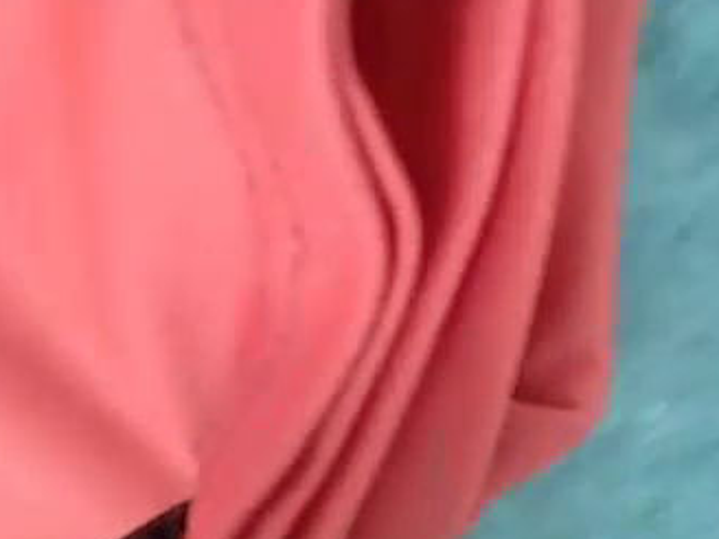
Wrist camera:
### Depth reading at the spot at pixel (665, 347)?
1. 14.3 cm
2. 30.2 cm
3. 6.8 cm
1

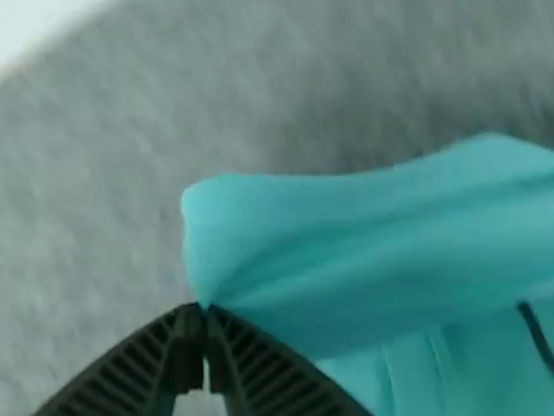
### Depth reading at the spot at pixel (61, 264)?
1. 6.4 cm
2. 13.5 cm
3. 60.1 cm
4. 28.5 cm
4

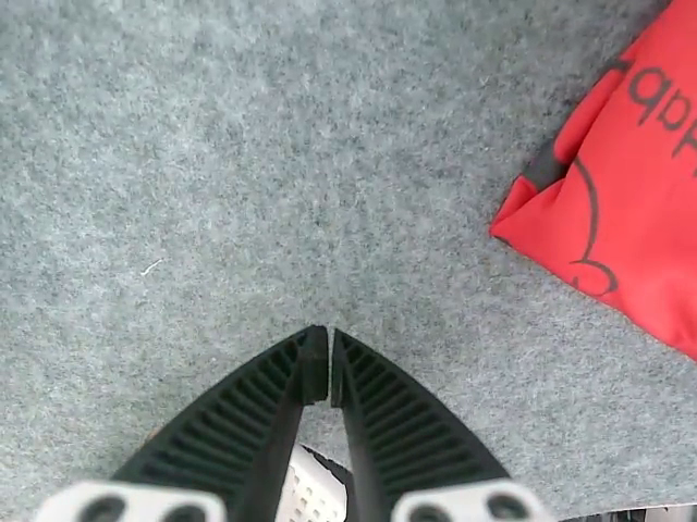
### Depth reading at the red shirt at (621, 196)?
1. 17.8 cm
2. 10.5 cm
1

